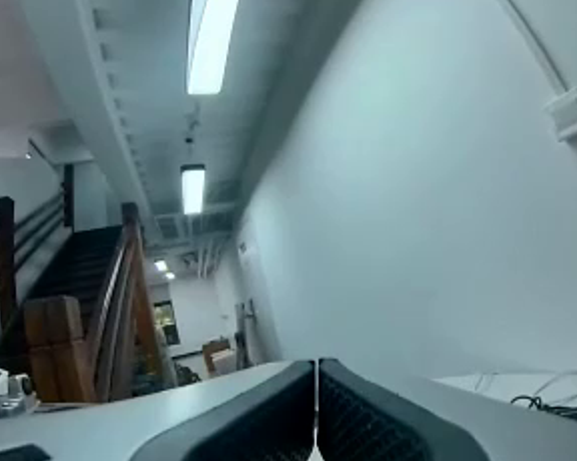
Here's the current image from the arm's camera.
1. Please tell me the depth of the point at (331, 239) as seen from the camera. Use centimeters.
approximately 164.7 centimetres
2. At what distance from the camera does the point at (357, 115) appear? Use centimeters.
approximately 122.2 centimetres
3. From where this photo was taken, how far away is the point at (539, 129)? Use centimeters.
approximately 53.9 centimetres
